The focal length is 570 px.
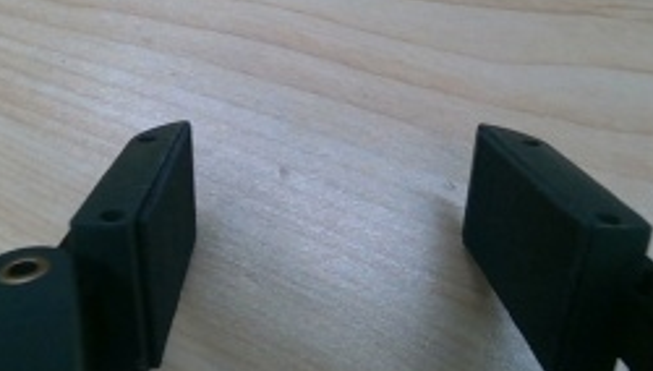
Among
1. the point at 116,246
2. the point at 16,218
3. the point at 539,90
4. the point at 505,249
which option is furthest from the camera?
the point at 539,90

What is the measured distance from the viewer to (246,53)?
12.8 centimetres

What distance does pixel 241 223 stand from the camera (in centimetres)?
11.1

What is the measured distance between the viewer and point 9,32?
12.7cm

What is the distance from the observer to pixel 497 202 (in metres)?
0.088

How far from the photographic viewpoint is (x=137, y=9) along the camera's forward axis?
13.2 centimetres

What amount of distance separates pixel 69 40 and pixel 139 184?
7.3 centimetres

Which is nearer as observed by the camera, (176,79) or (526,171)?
(526,171)

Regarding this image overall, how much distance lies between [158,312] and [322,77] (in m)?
0.071

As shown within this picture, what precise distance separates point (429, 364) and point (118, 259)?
0.060 m

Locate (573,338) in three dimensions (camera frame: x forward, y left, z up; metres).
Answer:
(0.075, -0.031, -0.019)

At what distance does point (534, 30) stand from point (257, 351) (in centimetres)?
9.7

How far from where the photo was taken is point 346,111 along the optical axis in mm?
123

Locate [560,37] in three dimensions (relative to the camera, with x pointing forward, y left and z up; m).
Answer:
(0.136, -0.055, 0.035)

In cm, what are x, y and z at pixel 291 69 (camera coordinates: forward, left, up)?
(12.7, 0.8, 2.6)

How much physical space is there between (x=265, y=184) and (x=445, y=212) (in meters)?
0.036

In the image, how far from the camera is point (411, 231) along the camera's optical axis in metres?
0.113

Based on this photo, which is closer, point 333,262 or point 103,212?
point 103,212

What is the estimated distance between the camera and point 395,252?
0.110 m

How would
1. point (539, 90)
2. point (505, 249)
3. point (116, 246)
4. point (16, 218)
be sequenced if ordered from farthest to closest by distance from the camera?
point (539, 90)
point (16, 218)
point (505, 249)
point (116, 246)

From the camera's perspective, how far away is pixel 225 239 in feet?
0.358
